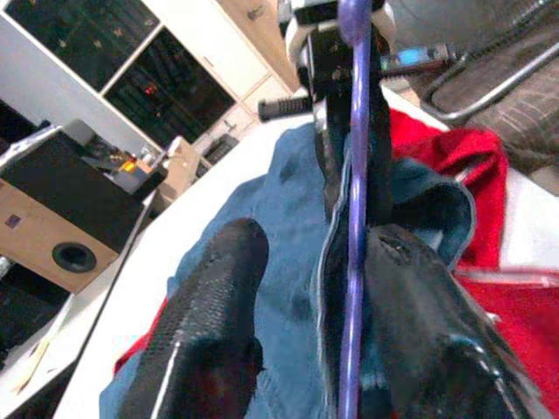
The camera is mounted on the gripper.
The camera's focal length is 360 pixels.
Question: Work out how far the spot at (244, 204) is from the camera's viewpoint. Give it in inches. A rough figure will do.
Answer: 17

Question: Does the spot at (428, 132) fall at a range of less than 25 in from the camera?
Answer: Yep.

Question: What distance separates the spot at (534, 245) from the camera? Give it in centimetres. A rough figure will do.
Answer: 21

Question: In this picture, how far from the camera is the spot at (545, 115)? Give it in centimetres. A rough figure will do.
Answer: 74

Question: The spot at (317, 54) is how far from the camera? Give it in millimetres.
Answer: 182

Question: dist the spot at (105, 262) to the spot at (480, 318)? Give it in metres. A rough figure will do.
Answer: 1.13

